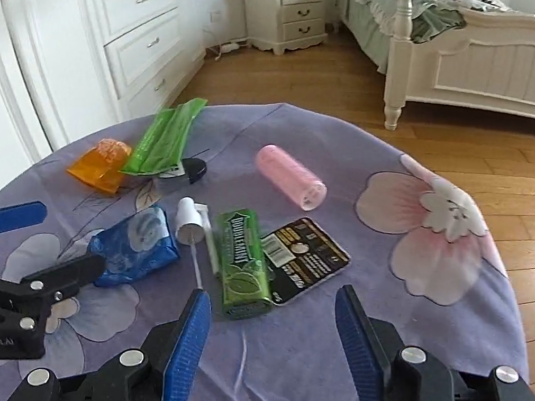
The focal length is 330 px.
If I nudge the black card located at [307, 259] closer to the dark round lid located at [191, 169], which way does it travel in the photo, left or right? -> Left
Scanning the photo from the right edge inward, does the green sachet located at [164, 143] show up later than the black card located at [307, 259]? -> Yes
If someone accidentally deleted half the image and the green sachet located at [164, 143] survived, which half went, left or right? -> Right
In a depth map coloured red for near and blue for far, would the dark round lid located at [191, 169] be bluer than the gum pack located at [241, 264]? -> Yes
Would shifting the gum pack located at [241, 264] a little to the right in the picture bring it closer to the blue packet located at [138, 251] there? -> No
